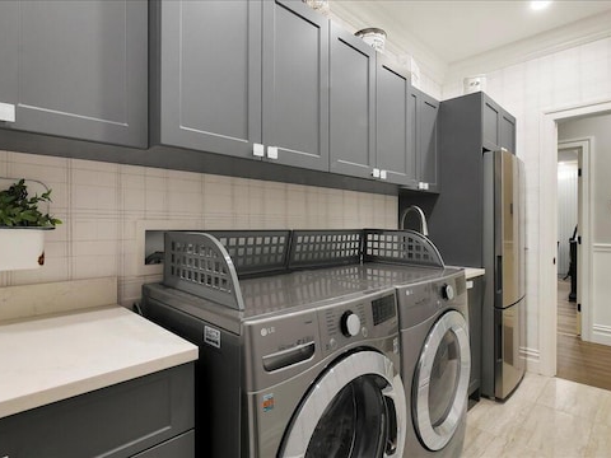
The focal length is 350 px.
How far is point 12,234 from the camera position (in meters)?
1.00

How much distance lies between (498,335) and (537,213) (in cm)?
120

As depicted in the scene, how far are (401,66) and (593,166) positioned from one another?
3.09 m

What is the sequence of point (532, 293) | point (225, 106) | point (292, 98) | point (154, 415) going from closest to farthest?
1. point (154, 415)
2. point (225, 106)
3. point (292, 98)
4. point (532, 293)

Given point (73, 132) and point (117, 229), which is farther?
point (117, 229)

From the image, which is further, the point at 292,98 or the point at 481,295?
the point at 481,295

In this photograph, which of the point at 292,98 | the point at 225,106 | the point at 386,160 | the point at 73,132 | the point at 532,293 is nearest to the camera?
the point at 73,132

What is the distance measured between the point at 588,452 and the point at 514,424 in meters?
0.36

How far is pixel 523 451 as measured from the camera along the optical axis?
198 centimetres

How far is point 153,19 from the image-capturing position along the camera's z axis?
3.58 ft

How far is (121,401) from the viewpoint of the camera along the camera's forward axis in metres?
0.76

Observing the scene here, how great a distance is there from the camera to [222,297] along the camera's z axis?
104cm

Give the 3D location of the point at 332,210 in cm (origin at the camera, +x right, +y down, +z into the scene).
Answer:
(18, -12, 234)

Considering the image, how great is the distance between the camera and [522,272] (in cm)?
287

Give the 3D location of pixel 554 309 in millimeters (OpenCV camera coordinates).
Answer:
(2110, 688, 3094)

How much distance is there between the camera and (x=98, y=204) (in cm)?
132

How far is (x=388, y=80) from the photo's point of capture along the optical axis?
2.08 m

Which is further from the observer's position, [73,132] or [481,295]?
[481,295]

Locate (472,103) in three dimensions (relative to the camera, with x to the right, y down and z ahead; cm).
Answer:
(118, -89, 256)

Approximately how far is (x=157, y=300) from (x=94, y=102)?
68 cm

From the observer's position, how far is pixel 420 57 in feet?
10.6

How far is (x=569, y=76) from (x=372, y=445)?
3.24 metres

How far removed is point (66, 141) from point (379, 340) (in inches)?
46.4
